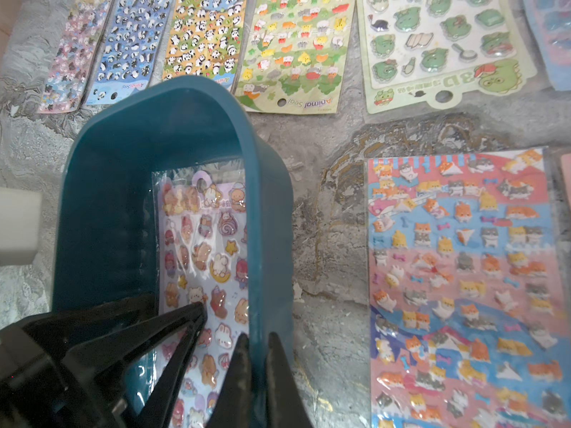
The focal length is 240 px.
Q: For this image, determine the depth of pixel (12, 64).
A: 14.2 inches
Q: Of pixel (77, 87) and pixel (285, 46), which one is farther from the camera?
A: Pixel (77, 87)
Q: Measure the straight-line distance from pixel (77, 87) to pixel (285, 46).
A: 11.3 inches
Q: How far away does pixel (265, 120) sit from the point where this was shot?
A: 8.5 inches
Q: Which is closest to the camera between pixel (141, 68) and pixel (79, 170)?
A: Pixel (79, 170)
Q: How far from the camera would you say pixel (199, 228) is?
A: 6.8 inches
